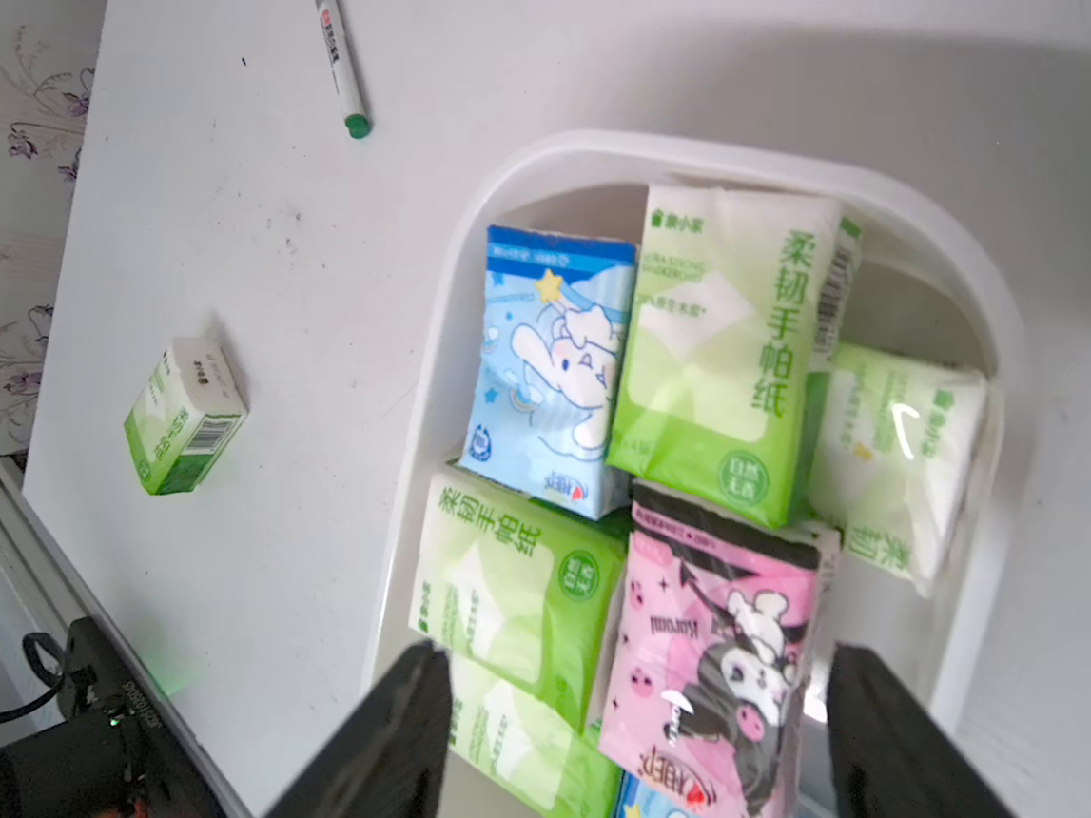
(1) Guess the length of the pink packet.
Solution: roughly 69 mm
(2) Determine whether the pink packet is wider than 29 mm. (yes/no)
Solution: yes
